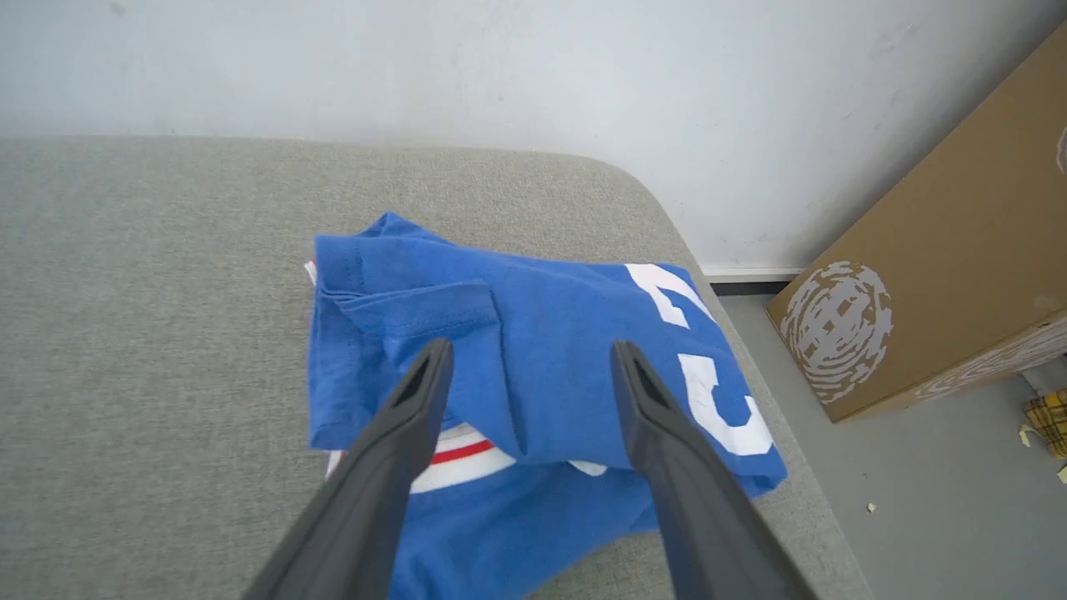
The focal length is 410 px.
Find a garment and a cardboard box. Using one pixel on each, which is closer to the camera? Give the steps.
Garment: at (517, 350), depth ≈ 18.2 cm
Cardboard box: at (934, 292), depth ≈ 51.8 cm
Compare the depths: 18.2 < 51.8
Closer to the camera: garment
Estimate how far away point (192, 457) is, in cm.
16.0
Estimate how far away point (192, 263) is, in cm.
21.5
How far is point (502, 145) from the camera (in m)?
0.473
